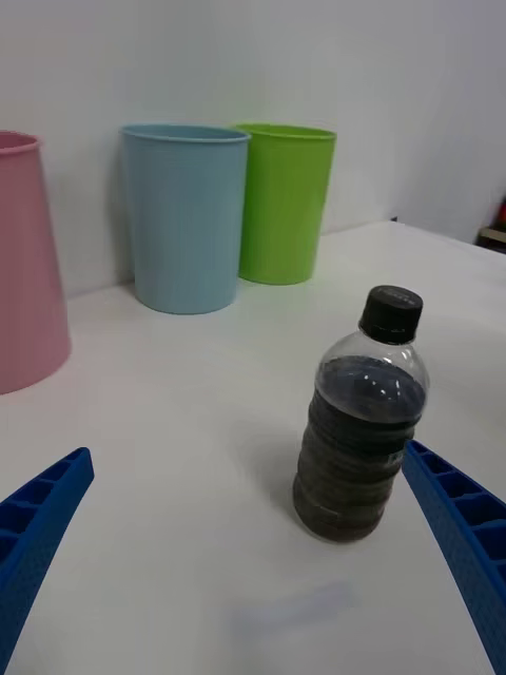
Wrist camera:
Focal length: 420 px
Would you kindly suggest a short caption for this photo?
Bottle and colorful bins on a tabletop

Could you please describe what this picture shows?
A clear bottle of dark liquid stands on a white surface between two blue gripper fingers, with pink, light blue and green bins behind it.

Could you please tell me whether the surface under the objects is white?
Yes, it is white.

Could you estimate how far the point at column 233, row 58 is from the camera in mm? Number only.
587

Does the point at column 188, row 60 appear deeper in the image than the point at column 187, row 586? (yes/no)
Yes

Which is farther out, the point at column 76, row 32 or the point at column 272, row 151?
point at column 272, row 151

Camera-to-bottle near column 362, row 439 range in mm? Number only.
244

